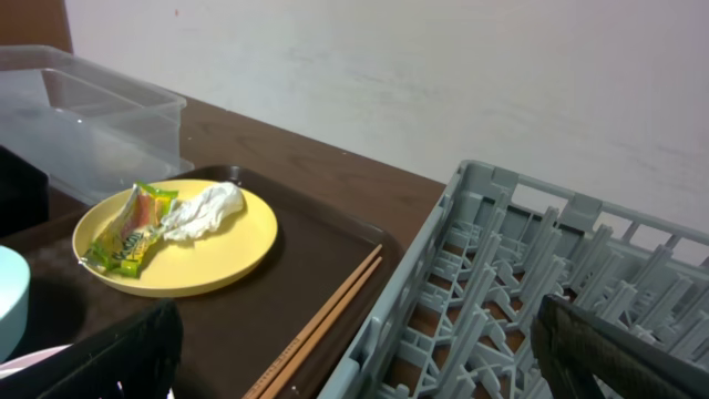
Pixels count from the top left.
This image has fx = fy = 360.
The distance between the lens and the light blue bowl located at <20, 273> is 9.6 in.
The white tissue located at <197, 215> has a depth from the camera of 14.9 in.
